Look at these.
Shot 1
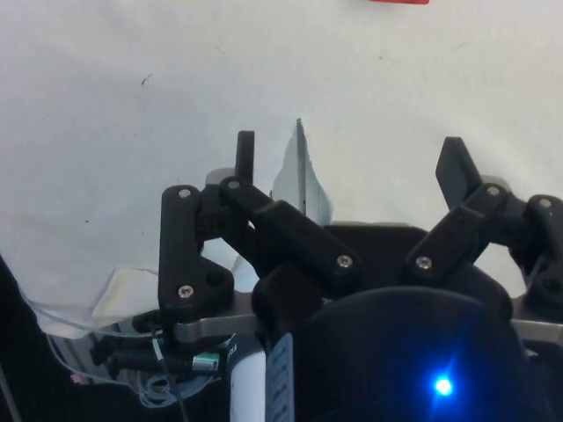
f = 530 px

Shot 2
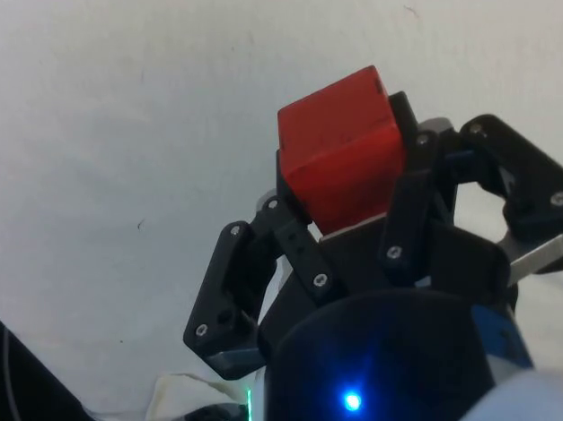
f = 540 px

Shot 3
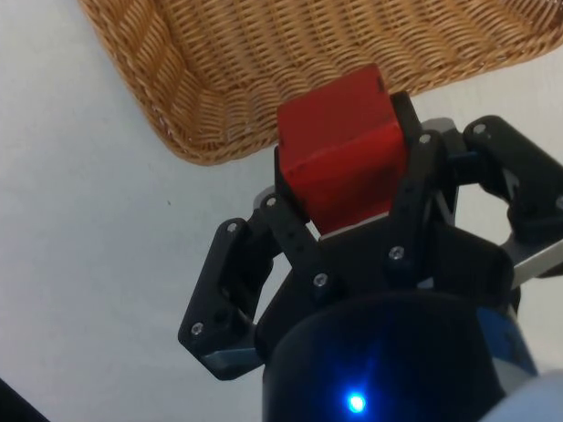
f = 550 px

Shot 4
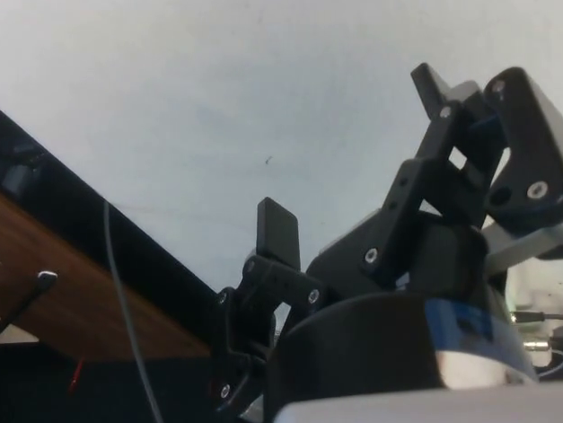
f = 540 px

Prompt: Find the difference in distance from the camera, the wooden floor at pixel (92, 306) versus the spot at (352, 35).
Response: The wooden floor at pixel (92, 306) sits 583 millimeters further back.

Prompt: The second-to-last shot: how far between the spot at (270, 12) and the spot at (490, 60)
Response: I'd say 155 millimeters.

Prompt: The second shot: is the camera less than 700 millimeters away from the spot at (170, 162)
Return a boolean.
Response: True

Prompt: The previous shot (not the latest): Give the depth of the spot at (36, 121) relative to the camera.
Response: That's 452 millimeters.

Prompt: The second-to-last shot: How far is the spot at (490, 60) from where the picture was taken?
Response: Close to 379 millimeters.

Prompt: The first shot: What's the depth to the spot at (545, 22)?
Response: Its depth is about 499 millimeters.

